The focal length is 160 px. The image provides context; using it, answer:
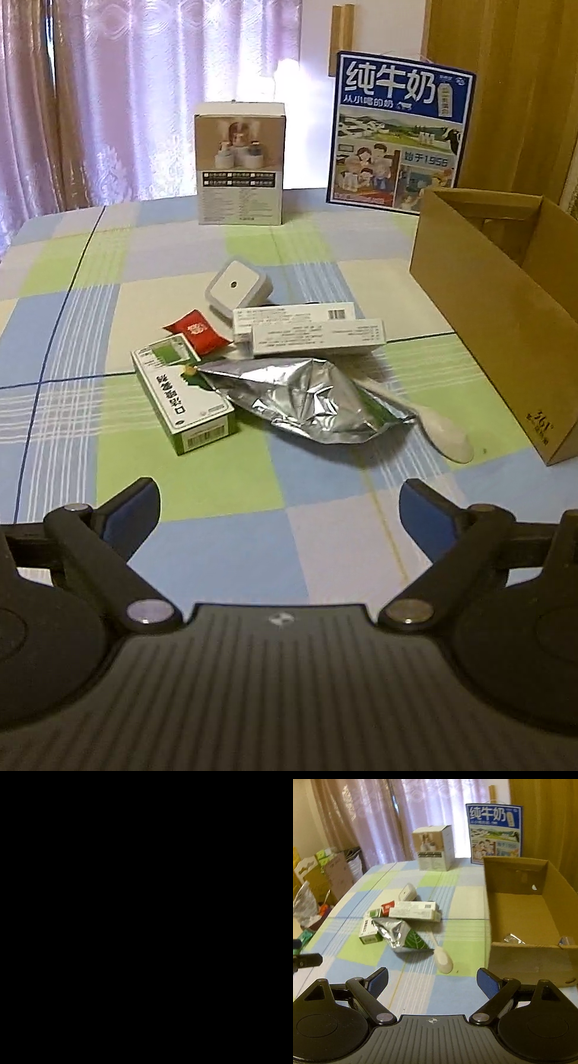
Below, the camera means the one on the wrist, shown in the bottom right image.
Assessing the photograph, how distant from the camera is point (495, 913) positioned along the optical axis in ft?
1.406

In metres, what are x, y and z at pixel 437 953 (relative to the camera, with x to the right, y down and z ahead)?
(0.004, 0.068, 0.341)

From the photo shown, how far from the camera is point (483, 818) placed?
52.1 cm

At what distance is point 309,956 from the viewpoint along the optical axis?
0.163 meters

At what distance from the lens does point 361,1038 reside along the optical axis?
40mm

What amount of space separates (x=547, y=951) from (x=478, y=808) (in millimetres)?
569

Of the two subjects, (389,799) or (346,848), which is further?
(346,848)

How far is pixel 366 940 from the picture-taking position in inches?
16.17

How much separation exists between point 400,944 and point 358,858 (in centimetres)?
153.1

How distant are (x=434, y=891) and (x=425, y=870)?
0.185m

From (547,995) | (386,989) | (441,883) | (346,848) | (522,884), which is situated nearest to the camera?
(547,995)

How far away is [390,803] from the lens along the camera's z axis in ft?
3.931

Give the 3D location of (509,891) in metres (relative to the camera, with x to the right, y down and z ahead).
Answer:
(0.237, -0.099, 0.480)

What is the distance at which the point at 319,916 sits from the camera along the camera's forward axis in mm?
977

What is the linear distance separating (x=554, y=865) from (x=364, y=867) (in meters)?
1.766

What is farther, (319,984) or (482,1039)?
(319,984)

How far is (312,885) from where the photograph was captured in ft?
3.428

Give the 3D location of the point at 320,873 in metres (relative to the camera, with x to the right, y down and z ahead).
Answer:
(-0.890, -0.388, 1.016)

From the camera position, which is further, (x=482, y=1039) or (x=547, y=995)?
(x=547, y=995)

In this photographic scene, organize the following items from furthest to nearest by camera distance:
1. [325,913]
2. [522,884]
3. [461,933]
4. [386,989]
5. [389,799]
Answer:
[389,799], [325,913], [522,884], [461,933], [386,989]

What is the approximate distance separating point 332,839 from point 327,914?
1.140 m

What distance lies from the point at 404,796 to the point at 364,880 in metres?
1.024

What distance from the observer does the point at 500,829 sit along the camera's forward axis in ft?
1.703
